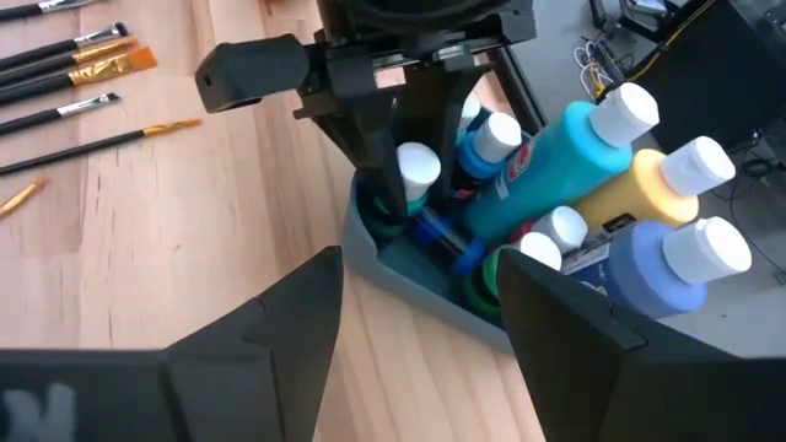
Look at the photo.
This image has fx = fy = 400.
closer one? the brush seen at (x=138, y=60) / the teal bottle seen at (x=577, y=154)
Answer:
the teal bottle
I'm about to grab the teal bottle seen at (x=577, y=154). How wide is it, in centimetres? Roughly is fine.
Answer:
5cm
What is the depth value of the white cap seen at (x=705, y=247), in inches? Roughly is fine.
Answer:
7in
